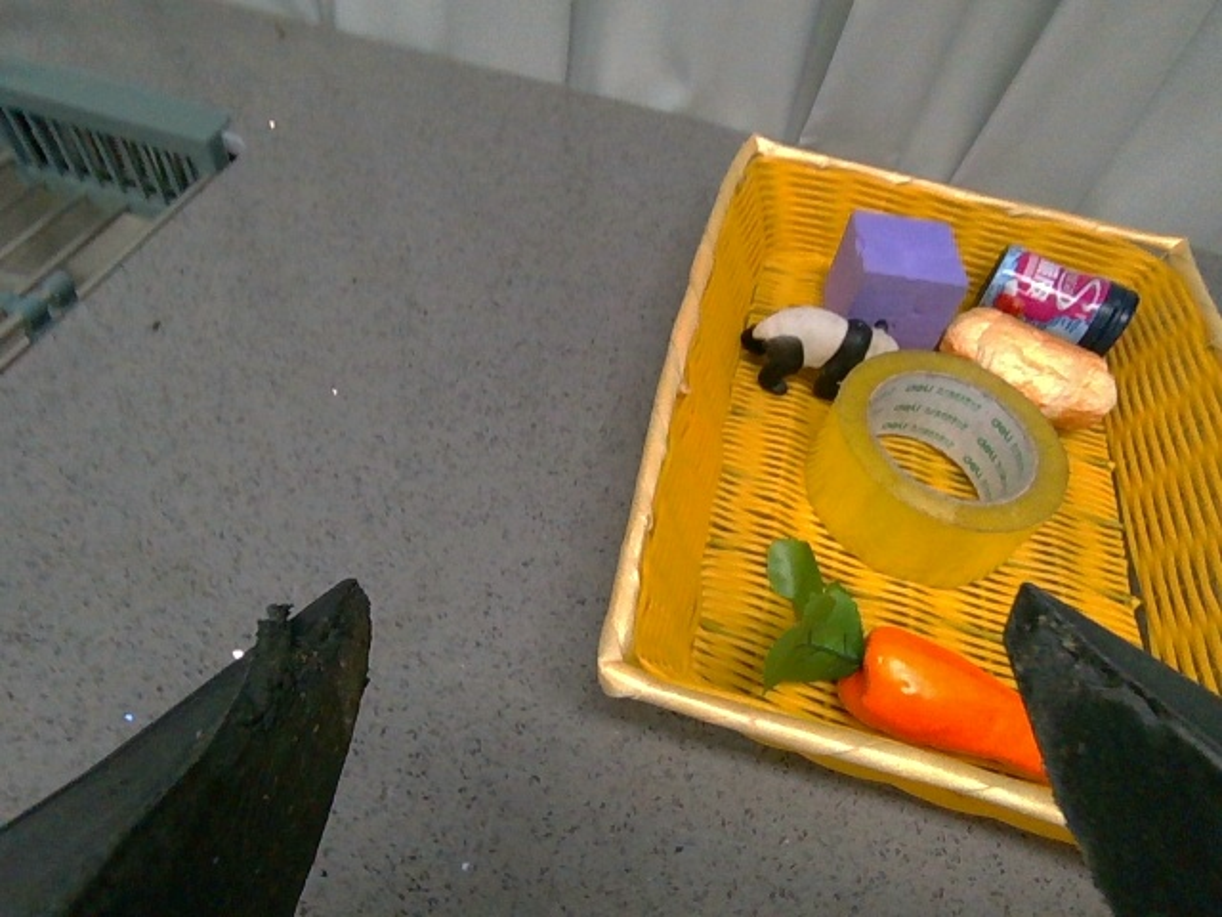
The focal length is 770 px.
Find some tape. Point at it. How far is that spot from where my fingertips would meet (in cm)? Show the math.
Where the fingertips would meet: pixel (687, 608), depth ≈ 10.2 cm
Tape: pixel (927, 535), depth ≈ 33.6 cm
Forward = object depth − fingertip depth = 33.6 − 10.2 = 23.4 cm
Right of the fingertips ≈ 13.0 cm
Down from the fingertips ≈ 1.0 cm
Distance = √(forward² + right² + down²) = √(23.4² + 13.0² + 1.0²) = 26.8 cm
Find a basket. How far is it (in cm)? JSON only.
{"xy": [1131, 549], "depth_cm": 39.1}
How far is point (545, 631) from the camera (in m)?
0.331
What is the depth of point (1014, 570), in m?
0.378
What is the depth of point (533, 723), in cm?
30.7
